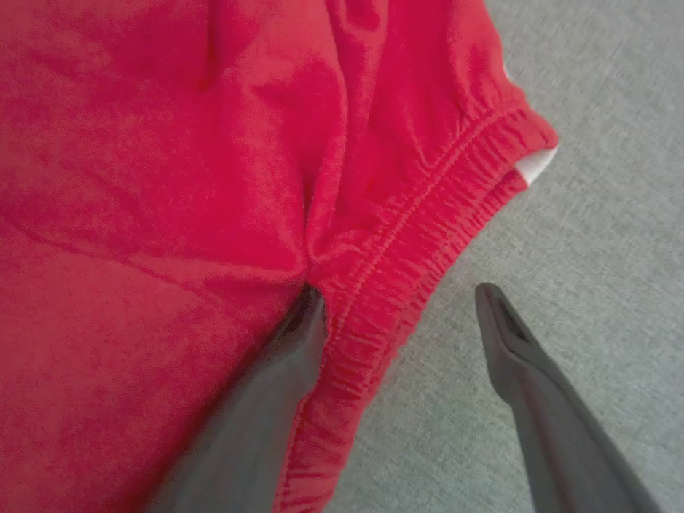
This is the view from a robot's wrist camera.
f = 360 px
Q1. In three-dimensional space, how far apart are the spot at pixel <663, 152> and the spot at pixel <409, 453>? (in cm) Digits only.
A1. 13.4

Q2. The elastic waistband located at <389, 288> is how far from the camera? (in cm) Digits only.
A2. 9.7

Q3. From the camera, how far is the spot at pixel <338, 405>? (in cm) Digits only.
A3. 10.2

